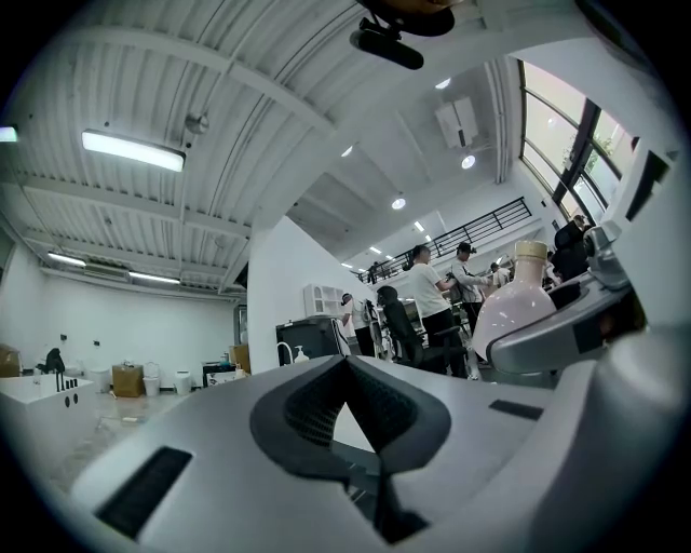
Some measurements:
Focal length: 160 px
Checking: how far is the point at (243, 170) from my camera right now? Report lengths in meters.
Approximately 1.468 m.
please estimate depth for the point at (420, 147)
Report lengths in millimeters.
The depth is 4482 mm.
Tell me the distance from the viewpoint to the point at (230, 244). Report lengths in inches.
That's 102.8 in.
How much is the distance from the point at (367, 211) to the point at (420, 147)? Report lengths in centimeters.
Roughly 353.8 cm in a straight line.
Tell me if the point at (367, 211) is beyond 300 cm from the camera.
yes
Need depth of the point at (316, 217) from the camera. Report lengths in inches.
Its depth is about 276.3 in.
